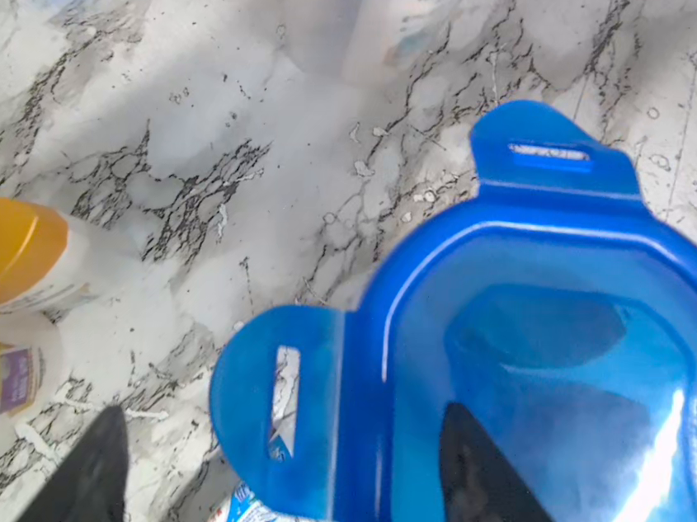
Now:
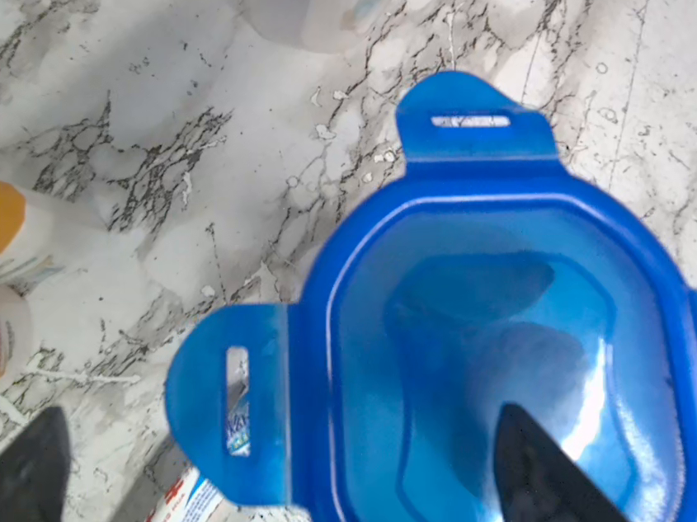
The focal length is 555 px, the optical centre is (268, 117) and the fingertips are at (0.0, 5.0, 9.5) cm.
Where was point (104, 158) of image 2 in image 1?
[141, 187]
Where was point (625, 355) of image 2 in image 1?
out of view
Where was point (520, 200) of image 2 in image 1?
[597, 237]
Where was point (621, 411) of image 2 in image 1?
out of view
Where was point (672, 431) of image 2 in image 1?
out of view
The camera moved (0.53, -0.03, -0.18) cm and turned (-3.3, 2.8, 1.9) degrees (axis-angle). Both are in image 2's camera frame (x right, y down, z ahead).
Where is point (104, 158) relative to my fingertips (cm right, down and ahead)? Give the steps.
Same point in image 1: (141, 187)
Lens distortion: small
Without the rotation = (141, 187) rotated by (3.3, -2.8, -1.9) degrees = (115, 160)
Parallax in x = 115 - 104 = 11 px
Pixels from centre = 115 - 268 = -153 px
Depth = (focal length × move right - pixels from centre × move ahead) / parallax = (555 × 0.53 - (-153) × (-0.18)) / 11 = (294.15 - 27.54) / 11 = 266.61 / 11 = 24.2 cm
Right of the camera = (x - centre x) × depth / focal length = (104 - 268) × 24.2 / 555 = -7.2 cm
Down from the camera = (y - centre y) × depth / focal length = (158 - 117) × 24.2 / 555 = 1.8 cm
Offset = (right, down, depth) - fingertips = (-7.2, 1.8, 24.2) - (0.0, 5.0, 9.5) = (-7.2, -3.2, 14.7) cm
Between the fingers? no
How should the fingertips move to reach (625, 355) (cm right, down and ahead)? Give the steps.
Same point in image 1: out of view, so can't triangulate
Depth by eye ≈ 10.1 cm
Right of the camera ≈ 6.5 cm
Down from the camera ≈ 4.1 cm
Offset = (right, down, depth) - fingertips = (6.5, 4.1, 10.1) - (0.0, 5.0, 9.5) = (6.5, -0.9, 0.6) cm
Between the fingers? no
